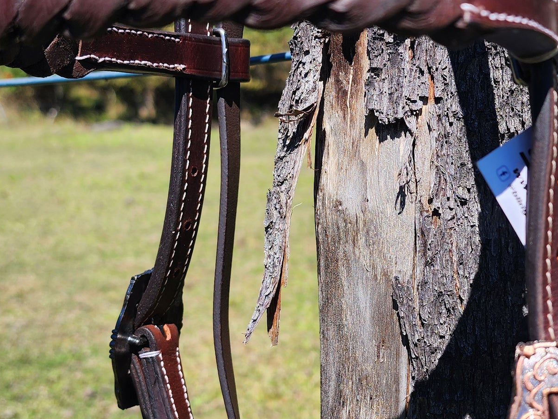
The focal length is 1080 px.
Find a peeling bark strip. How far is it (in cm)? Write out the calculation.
Position in the image: (286, 167)
Opposite edges: (246, 341), (308, 23)
Size in the image = sqrt((308 - 246)**2 + (341 - 23)**2) = 324 px
True size ~ 13.9 cm
Distance from the camera = focal length * true size / size in the image = 1080 * 13.9 / 324 = 46.3 cm
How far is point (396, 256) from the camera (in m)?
0.422
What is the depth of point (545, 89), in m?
0.323
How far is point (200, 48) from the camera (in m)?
0.431
